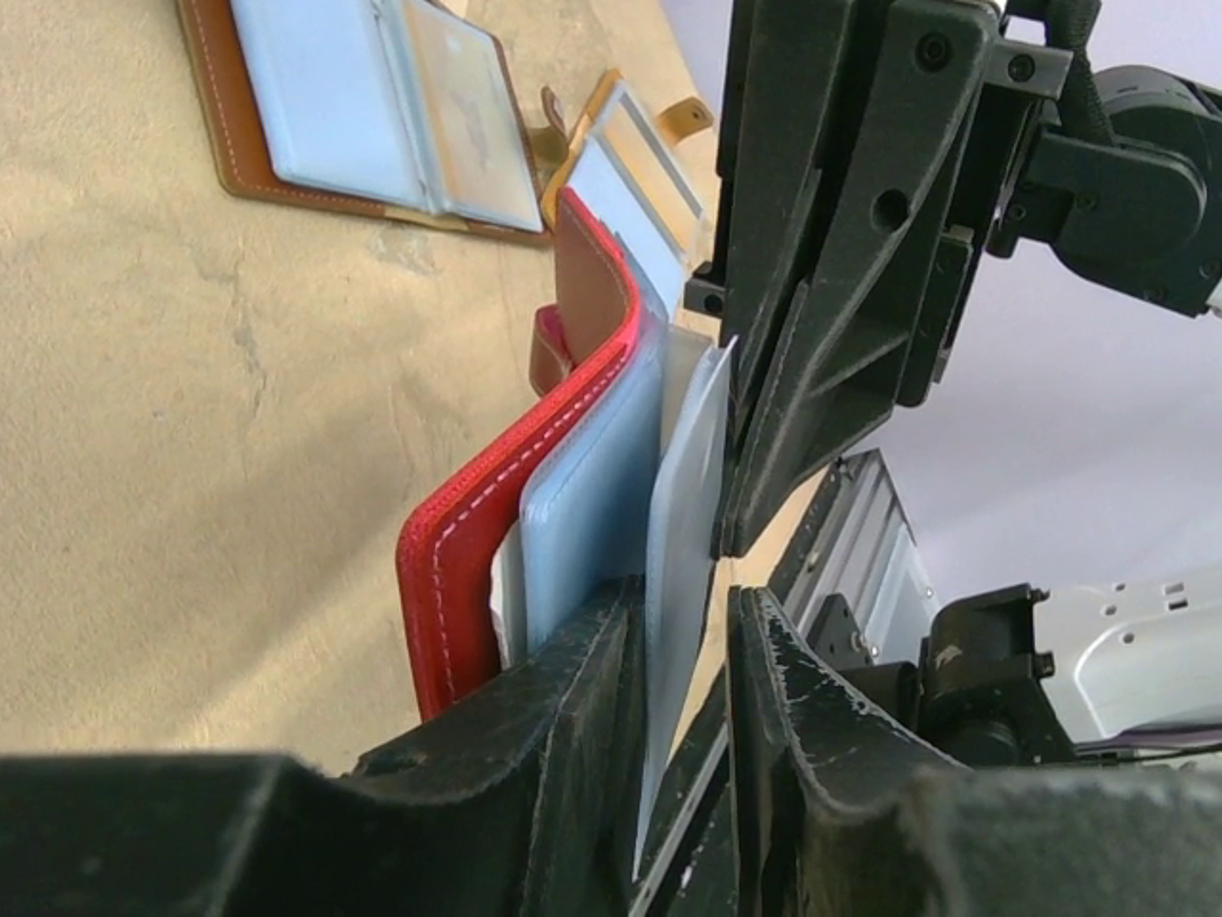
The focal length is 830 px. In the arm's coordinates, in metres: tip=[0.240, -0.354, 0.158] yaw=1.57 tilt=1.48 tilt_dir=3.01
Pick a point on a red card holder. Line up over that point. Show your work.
Red card holder: at (459, 524)
Going straight down, the gripper lands at: (233, 717)
Error right in the image: about -0.057 m (measured in the arm's xy plane; from this camera angle, the point appears right of the landing spot)
Error up in the image: about -0.014 m (measured in the arm's xy plane; from this camera angle, the point appears above the landing spot)
Image right, in the arm's axes = (cos(yaw), sin(yaw)) = (cos(1.57), sin(1.57)) = (0.001, 1.000)
Image up, in the arm's axes = (-sin(yaw), cos(yaw)) = (-1.000, 0.001)
Move = error right * image right + error up * image up = -0.057 * (0.001, 1.000) + (-0.014) * (-1.000, 0.001) = (0.014, -0.057) m
Goal = tip + move = (0.240, -0.354) + (0.014, -0.057) = (0.254, -0.411) m
Length of the move = sqrt(0.014^2 + (-0.057)^2) = 0.059 m
Already lined up (within 0.02 m)? 0.059 >= 0.02, so no
